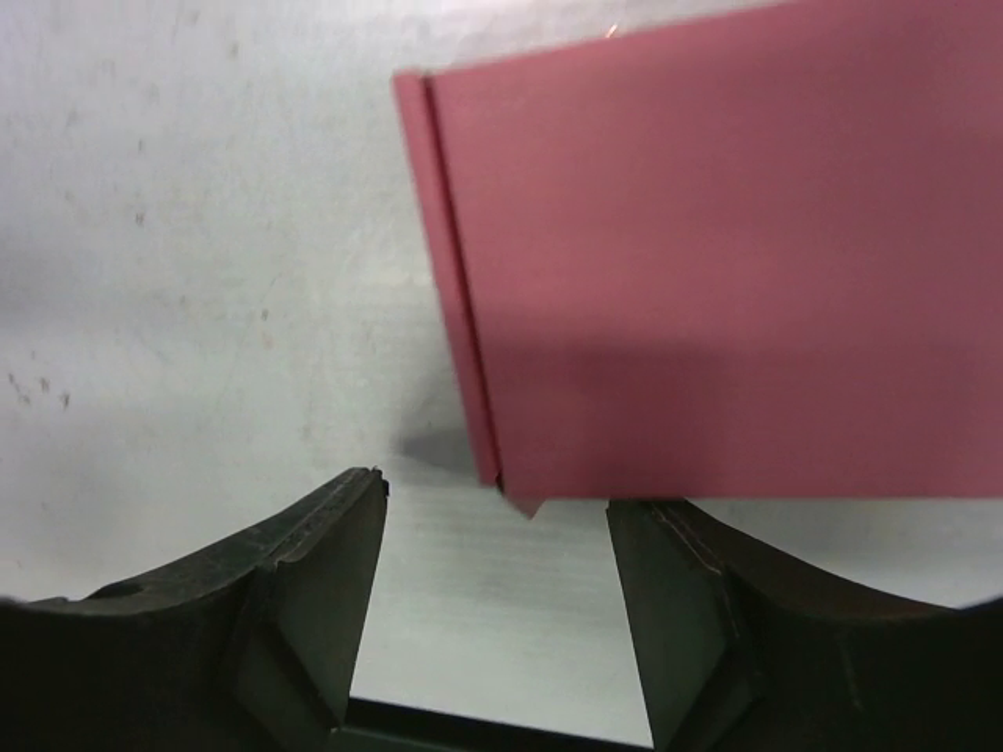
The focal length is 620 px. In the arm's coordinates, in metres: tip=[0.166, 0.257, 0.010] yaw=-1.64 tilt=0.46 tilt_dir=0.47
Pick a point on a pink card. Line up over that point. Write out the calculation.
Pink card: at (715, 235)
Where the gripper would land: (492, 439)
Gap right in the image ~ 0.042 m
Gap up in the image ~ 0.061 m
Image right, in the arm's axes = (cos(yaw), sin(yaw)) = (cos(-1.64), sin(-1.64)) = (-0.069, -0.998)
Image up, in the arm's axes = (-sin(yaw), cos(yaw)) = (0.998, -0.069)
Move = gap right * image right + gap up * image up = 0.042 * (-0.069, -0.998) + 0.061 * (0.998, -0.069) = (0.058, -0.046) m
Goal = tip + move = (0.166, 0.257) + (0.058, -0.046) = (0.224, 0.211) m
Length of the move = sqrt(0.058**2 + (-0.046)**2) = 0.074 m
Lined up before moving (within 0.02 m)? 0.074 >= 0.02, so no
